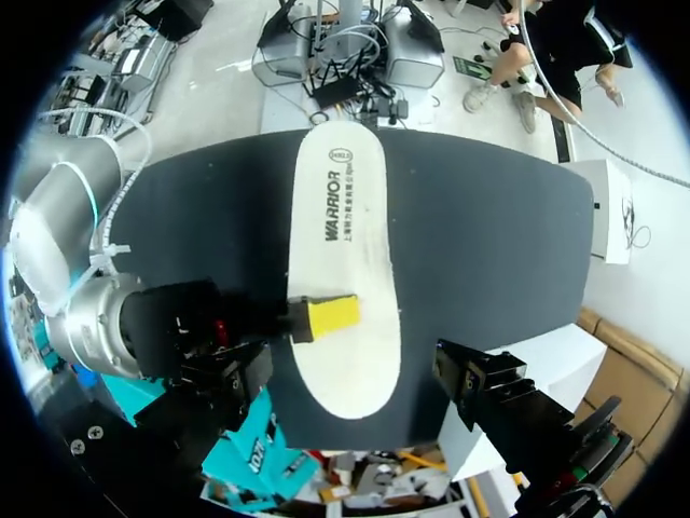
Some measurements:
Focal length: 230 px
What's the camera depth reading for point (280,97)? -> 81.0 centimetres.
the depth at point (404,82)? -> 77.6 centimetres.
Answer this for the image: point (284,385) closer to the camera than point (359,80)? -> Yes.
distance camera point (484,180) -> 29.8 centimetres.
